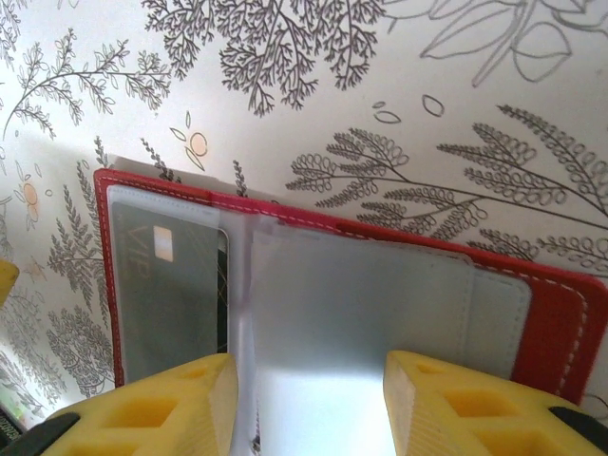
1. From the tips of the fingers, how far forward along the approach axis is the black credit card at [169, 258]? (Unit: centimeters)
About 3.7 centimeters along the axis.
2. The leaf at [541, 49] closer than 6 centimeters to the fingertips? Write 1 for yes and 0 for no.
0
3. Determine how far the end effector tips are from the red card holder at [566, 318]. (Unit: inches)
The gap is 2.3 inches.
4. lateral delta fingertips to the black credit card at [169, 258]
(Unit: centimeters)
From here, 4.6 centimeters to the left.
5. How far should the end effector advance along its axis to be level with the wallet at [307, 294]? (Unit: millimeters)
Estimated 15 millimeters.
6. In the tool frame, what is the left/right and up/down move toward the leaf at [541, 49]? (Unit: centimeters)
It's 4.2 centimeters to the right and 7.3 centimeters up in the gripper's frame.
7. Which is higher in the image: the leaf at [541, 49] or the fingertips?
In the image, the leaf at [541, 49] appears higher than the fingertips.
